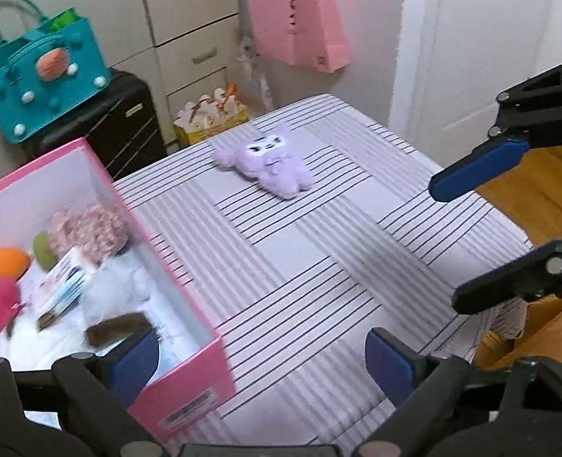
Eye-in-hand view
> Is the camera more than 200 cm away from the teal bag at (41, 66)? True or false?
False.
> Is the camera more than 20 cm away from the pink box at (193, 388)? True or false?
True.
> Is the camera more than 50 cm away from the black suitcase at (111, 132)? True or false?
True.
> Is the camera more than 60 cm away from the pink bag at (296, 23)? True or false?
True.
> Is the camera more than 300 cm away from the surface at (481, 38)? True or false?
False.
